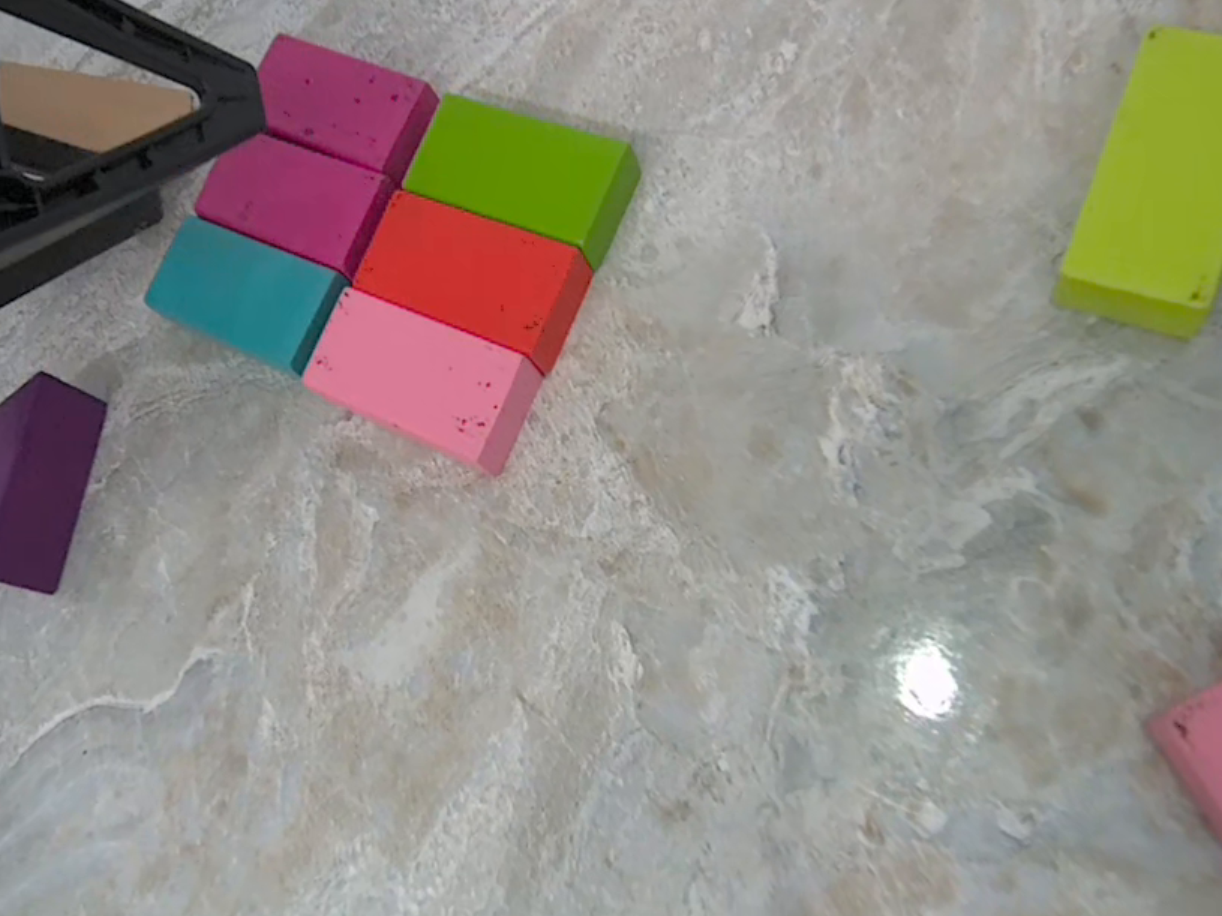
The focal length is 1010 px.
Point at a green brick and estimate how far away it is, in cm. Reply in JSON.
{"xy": [1141, 273], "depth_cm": 21.5}
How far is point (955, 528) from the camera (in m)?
0.23
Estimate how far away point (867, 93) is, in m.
0.26
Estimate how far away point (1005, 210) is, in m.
0.24
